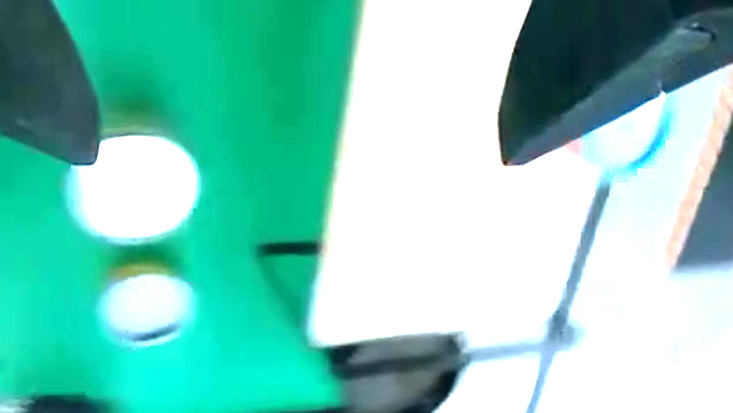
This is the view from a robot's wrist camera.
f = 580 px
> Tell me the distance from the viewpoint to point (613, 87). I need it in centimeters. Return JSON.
{"result_cm": 7.5}
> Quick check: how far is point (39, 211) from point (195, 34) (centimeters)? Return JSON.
{"result_cm": 16.6}
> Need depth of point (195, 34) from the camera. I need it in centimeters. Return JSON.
{"result_cm": 40.0}
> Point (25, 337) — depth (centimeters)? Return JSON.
{"result_cm": 42.4}
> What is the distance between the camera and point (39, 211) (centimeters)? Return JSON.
{"result_cm": 39.8}
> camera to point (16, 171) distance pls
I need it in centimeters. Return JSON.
{"result_cm": 38.2}
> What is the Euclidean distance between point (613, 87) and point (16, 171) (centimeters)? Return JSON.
{"result_cm": 40.8}
